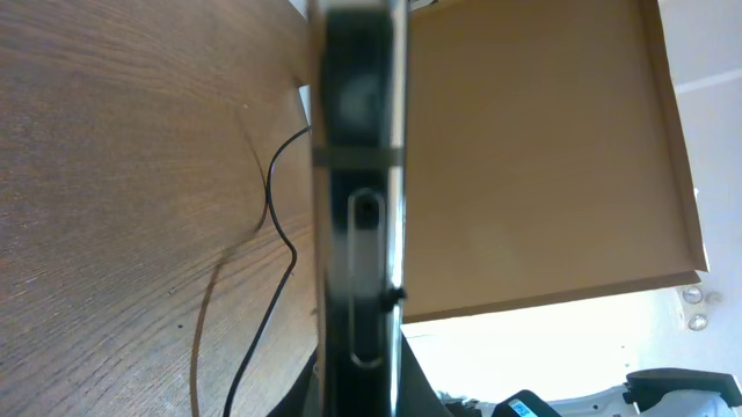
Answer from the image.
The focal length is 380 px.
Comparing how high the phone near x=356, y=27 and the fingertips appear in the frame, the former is higher.
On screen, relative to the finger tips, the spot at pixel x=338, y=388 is lower.
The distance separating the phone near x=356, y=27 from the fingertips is 73mm.
